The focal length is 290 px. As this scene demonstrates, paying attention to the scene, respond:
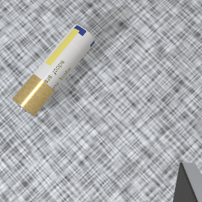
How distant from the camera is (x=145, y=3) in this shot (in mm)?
215

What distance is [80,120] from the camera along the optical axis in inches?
7.77

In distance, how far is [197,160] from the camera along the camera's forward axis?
0.19 meters

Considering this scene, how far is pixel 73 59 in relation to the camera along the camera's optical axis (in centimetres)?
19.0

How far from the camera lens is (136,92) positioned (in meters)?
0.20

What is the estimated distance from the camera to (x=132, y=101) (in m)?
0.20

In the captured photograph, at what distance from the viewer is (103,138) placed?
195 mm

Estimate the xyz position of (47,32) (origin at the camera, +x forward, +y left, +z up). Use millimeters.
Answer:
(210, 38, 49)

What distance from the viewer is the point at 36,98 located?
0.18 meters

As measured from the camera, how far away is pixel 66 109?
0.20 meters
